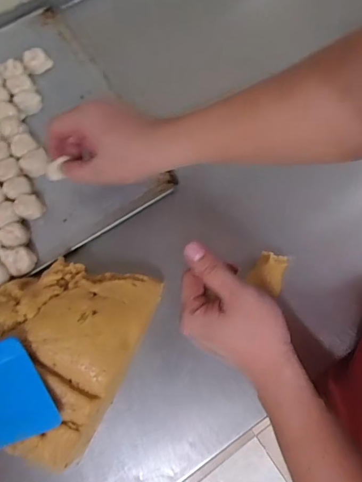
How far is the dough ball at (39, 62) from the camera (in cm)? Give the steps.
Edges: (29, 49), (44, 72)
Physical size ≈ 3.7 cm
Apparent size = √((44 - 29)² + (72 - 49)²) = 27 px
Focal length ≈ 380 px
Depth = focal length × physical size / apparent size = 380 × 3.7 / 27 = 52.1 cm
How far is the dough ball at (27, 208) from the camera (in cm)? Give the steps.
Edges: (13, 207), (44, 207)
Physical size ≈ 3.7 cm
Apparent size = 44 - 13 = 31 px
Depth = focal length × physical size / apparent size = 380 × 3.7 / 31 = 45.4 cm
